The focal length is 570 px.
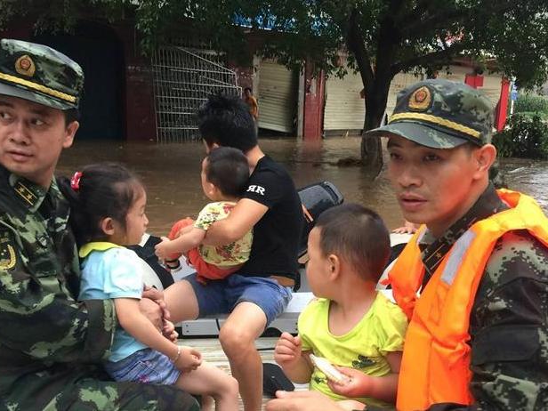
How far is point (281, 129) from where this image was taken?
64.2 ft

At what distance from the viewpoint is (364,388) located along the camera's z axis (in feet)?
5.96

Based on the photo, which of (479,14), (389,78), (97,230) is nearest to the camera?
(97,230)

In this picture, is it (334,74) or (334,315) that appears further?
(334,74)

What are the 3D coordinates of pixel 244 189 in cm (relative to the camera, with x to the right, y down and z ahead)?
(-15, -8, 287)

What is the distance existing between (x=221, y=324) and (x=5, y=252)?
169cm

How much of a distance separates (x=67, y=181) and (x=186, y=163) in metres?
10.4

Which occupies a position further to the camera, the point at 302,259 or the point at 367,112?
the point at 367,112

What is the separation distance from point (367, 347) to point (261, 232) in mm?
1152

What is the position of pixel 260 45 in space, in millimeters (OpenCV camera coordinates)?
(-337, -3889, 13989)

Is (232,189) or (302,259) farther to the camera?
(302,259)

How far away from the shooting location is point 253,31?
11253 millimetres

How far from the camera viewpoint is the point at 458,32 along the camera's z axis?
11.6 metres

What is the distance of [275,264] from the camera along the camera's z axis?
2928 mm

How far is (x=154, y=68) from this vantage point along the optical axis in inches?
588

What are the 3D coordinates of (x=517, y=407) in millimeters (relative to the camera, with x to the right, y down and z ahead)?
(544, 452, 1293)

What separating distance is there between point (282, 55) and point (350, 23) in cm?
177

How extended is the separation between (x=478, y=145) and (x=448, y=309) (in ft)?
1.45

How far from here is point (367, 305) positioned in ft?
6.45

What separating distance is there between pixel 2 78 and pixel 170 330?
1.02 m

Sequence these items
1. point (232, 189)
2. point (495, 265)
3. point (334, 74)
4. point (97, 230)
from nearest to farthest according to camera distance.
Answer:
1. point (495, 265)
2. point (97, 230)
3. point (232, 189)
4. point (334, 74)

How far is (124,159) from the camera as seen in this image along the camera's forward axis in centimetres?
1226

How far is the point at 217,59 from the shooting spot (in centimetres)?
1549
